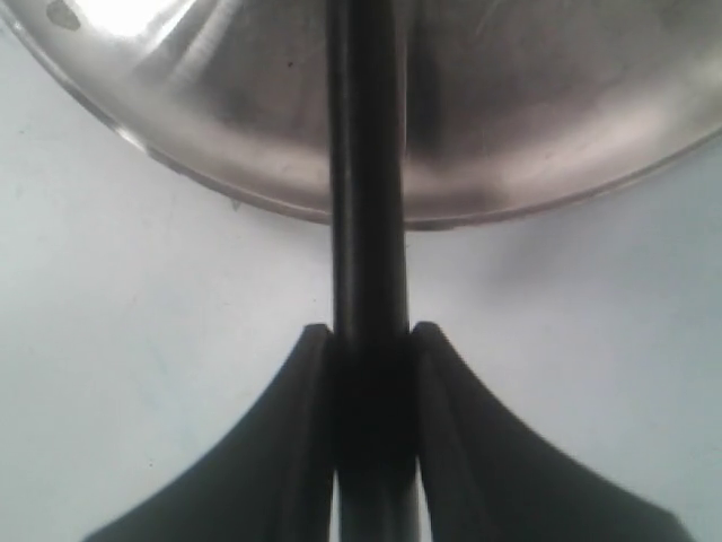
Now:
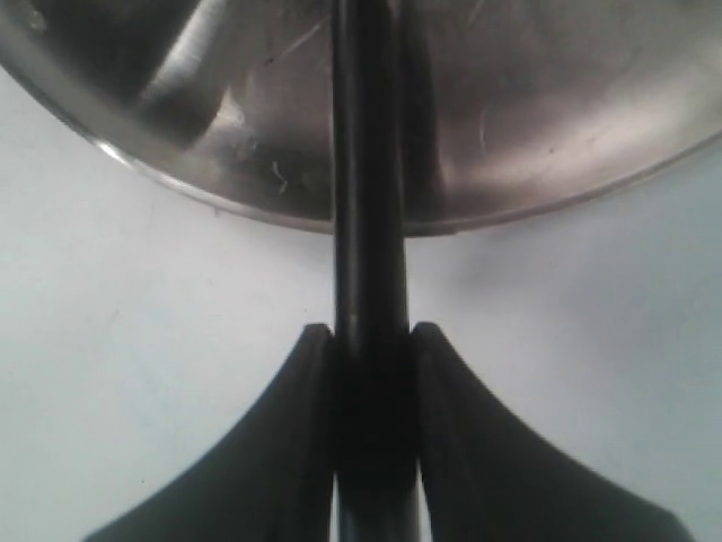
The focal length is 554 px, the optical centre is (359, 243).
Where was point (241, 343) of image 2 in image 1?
[251, 336]
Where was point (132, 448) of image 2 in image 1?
[143, 436]
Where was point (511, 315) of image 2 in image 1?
[502, 312]
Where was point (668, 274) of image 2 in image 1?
[645, 275]
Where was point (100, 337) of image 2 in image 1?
[117, 329]
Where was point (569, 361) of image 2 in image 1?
[555, 355]
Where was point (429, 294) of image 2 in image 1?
[427, 291]
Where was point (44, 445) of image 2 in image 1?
[57, 433]
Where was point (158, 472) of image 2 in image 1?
[167, 459]
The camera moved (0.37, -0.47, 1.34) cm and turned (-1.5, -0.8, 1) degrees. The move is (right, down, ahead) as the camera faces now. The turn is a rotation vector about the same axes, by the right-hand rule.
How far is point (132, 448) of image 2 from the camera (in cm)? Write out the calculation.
Same point in image 1: (143, 436)
Lens distortion: small
Without the rotation = (143, 436) rotated by (1.5, 0.8, -1) degrees = (157, 423)
Parallax in x = 157 - 132 = 25 px
Pixels from centre = 157 - 359 = -202 px
Depth = (focal length · move right - pixels from centre · move ahead) / parallax = (554 · 0.37 - (-202) · 1.34) / 25 = (204.98 - (-270.68)) / 25 = 475.66 / 25 = 19.0 cm
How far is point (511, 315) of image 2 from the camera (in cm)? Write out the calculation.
Same point in image 1: (502, 312)
Lens distortion: small
Without the rotation = (502, 312) rotated by (1.5, 0.8, -1) degrees = (511, 295)
Parallax in y = 295 - 315 = -20 px
Pixels from centre = 295 - 243 = 52 px
Depth = (focal length · move down - pixels from centre · move ahead) / parallax = (554 · (-0.47) - 52 · 1.34) / (-20) = (-260.38 - 69.68) / (-20) = -330.06 / (-20) = 16.5 cm
